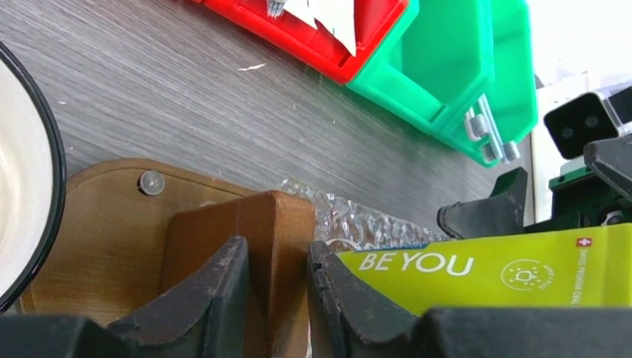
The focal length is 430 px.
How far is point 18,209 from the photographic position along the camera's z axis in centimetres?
9.9

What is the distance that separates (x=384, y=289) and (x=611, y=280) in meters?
0.07

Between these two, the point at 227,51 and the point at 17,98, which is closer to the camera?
the point at 17,98

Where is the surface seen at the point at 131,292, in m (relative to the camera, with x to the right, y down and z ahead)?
(-0.080, 0.049, 0.179)

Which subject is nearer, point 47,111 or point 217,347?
point 217,347

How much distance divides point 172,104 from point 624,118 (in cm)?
31.3

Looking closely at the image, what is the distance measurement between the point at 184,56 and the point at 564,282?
22.1 centimetres

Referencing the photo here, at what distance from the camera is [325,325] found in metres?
0.09

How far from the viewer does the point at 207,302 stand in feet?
0.28

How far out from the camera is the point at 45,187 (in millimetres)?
102

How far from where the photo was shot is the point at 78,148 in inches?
7.82

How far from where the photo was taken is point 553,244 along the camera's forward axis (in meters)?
0.13

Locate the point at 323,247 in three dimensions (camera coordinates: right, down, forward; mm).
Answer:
(2, 22, 134)

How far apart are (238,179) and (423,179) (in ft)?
0.74

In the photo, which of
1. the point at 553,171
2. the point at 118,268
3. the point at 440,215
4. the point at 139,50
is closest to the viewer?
the point at 118,268

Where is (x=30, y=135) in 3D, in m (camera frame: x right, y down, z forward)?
(-0.071, -0.011, 0.102)

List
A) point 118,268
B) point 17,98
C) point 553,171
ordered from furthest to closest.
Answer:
point 553,171
point 118,268
point 17,98

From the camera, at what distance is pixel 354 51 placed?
0.29 metres

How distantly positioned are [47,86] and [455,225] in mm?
239

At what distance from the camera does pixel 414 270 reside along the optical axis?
0.15m

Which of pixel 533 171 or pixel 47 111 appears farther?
pixel 533 171

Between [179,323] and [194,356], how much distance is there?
11mm

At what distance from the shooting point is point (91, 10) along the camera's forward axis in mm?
216
